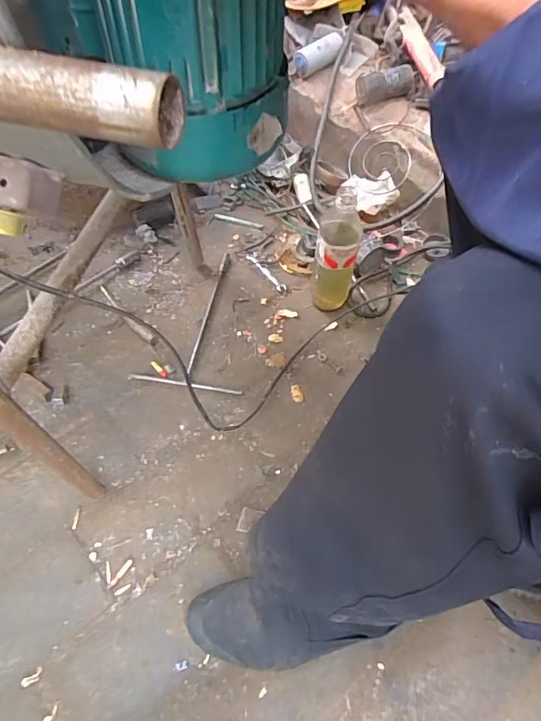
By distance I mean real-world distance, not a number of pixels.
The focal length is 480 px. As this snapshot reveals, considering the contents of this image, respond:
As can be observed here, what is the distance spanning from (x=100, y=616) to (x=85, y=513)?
12.9 centimetres

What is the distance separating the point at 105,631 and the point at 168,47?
0.596 meters

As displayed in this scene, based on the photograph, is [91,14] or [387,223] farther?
[387,223]

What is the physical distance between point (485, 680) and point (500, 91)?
62.1 centimetres

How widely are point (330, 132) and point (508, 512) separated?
3.268 feet

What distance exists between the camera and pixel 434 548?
26.0cm

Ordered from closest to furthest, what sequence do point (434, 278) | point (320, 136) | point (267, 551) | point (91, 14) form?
1. point (434, 278)
2. point (91, 14)
3. point (267, 551)
4. point (320, 136)

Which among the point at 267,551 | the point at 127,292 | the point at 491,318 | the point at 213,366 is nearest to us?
the point at 491,318

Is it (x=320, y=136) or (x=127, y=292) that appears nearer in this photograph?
(x=127, y=292)

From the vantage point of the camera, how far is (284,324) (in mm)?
838

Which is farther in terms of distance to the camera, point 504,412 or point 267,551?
point 267,551

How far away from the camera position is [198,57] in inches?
11.73

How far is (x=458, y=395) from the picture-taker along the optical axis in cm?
18.3

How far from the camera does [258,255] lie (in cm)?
94.0

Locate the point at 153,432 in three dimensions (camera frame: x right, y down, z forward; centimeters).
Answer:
(-17.5, 10.7, 71.5)

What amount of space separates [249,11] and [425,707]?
2.199 ft

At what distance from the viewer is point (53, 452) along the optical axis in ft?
1.707

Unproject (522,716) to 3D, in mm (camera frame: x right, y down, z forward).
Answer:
(281, 397, 535)

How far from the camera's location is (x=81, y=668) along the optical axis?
544 mm

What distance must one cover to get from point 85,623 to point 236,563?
0.189m

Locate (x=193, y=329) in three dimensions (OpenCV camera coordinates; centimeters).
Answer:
(-13.3, -5.4, 83.0)

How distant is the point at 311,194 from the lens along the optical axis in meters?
1.014

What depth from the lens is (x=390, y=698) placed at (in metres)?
0.535
